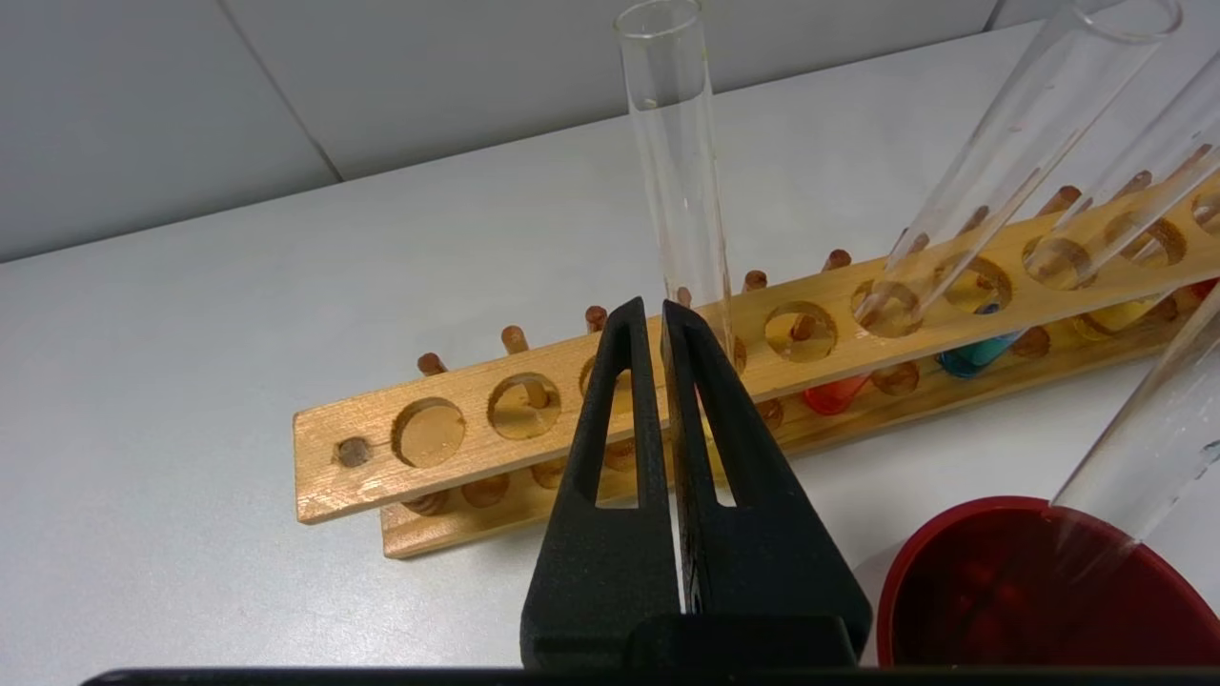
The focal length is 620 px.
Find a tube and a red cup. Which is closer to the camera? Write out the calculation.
Tube: at (1090, 49), depth ≈ 10.7 cm
Red cup: at (985, 606), depth ≈ 21.0 cm
Depths: 10.7 < 21.0
Answer: tube
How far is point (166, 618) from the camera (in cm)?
25.2
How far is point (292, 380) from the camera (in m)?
0.30
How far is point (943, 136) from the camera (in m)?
0.34
